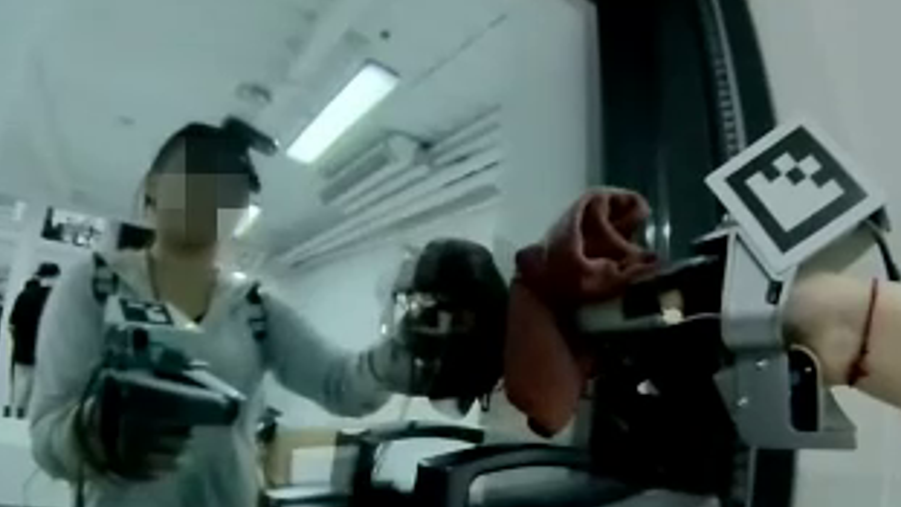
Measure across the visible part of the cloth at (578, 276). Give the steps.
Real size ≈ 14.5 cm
Edge pixels: (511, 398), (625, 193)
Size in the image = √((625 - 511)² + (398 - 193)²) = 235 px
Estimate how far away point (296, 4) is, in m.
1.847
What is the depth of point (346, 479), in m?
0.257
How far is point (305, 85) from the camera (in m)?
2.277
